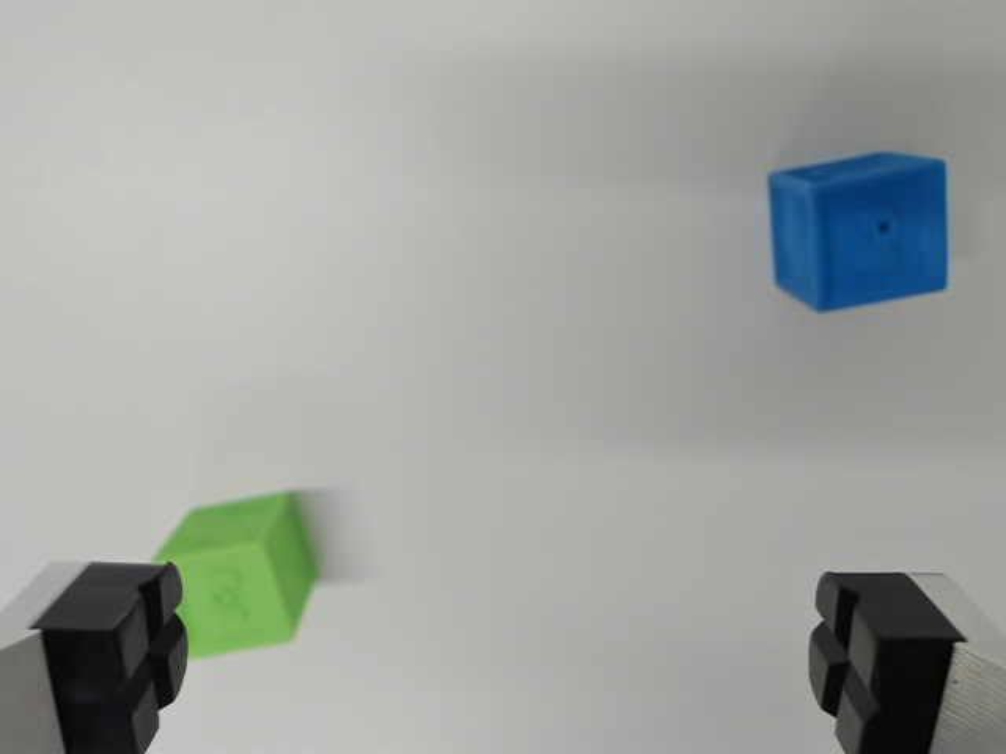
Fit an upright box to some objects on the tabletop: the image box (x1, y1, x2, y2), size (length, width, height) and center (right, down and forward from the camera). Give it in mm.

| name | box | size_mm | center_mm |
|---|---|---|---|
| blue cube | [769, 152, 948, 311] | [57, 56, 53] | [151, -66, 349] |
| green cube | [154, 493, 316, 657] | [57, 57, 52] | [-130, 96, 405] |

